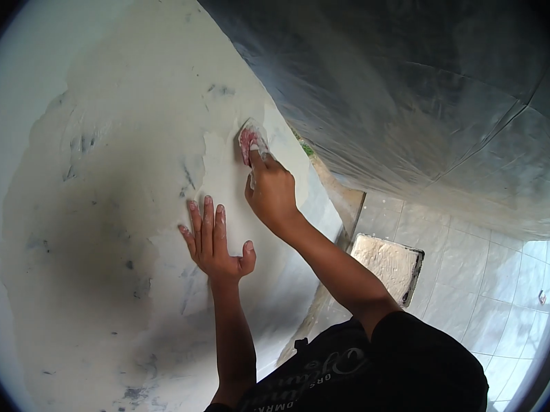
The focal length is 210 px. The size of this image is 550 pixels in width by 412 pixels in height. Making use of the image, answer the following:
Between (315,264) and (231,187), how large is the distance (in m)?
0.198

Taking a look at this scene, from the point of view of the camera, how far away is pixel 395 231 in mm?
1294

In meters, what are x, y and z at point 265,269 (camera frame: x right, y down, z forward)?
(-0.026, 0.169, 0.547)

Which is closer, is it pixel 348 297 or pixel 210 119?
pixel 210 119

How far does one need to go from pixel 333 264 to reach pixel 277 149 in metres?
0.265

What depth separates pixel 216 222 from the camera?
0.947 ft

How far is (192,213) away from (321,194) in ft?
1.683

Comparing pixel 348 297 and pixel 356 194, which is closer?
pixel 348 297

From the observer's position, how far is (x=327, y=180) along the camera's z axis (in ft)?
5.705

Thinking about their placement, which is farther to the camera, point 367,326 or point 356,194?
point 356,194

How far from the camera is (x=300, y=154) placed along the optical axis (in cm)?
53.9

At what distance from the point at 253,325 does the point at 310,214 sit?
399 mm

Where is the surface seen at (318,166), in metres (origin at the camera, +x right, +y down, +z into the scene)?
(0.377, -0.347, 1.812)

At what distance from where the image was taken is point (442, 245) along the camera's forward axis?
3.571 ft

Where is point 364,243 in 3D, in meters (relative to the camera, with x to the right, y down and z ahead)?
(0.439, 0.185, 0.961)

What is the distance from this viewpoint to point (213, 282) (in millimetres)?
353

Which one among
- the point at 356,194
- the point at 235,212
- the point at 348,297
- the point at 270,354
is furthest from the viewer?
the point at 356,194

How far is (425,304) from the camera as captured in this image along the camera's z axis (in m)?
1.016

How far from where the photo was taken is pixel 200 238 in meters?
0.303

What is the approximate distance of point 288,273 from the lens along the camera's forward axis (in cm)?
67.4

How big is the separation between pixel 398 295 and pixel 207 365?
82.2 cm

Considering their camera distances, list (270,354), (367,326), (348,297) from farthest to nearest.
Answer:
(270,354)
(348,297)
(367,326)

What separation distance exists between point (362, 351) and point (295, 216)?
250mm
